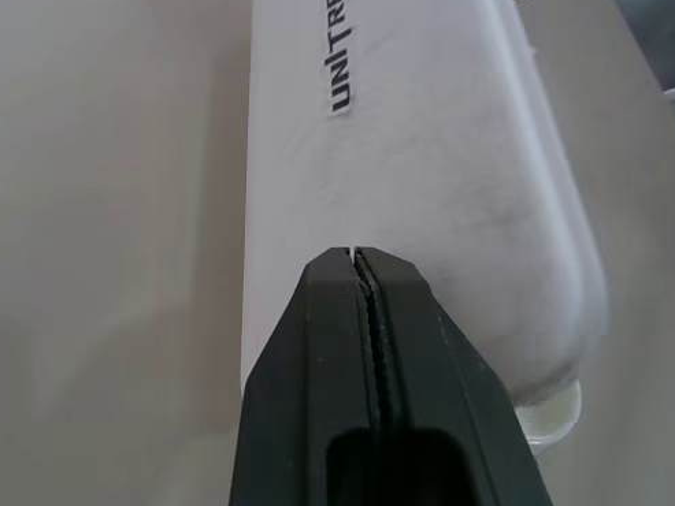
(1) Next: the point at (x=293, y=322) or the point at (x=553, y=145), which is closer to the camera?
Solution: point at (x=293, y=322)
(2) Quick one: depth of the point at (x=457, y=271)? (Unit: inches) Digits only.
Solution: 3.8
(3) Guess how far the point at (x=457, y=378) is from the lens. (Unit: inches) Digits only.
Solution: 2.6
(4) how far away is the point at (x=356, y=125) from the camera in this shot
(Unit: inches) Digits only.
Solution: 4.8
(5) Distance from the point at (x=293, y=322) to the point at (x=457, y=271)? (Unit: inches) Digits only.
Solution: 1.4
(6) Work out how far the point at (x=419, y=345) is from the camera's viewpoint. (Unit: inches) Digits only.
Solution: 2.7
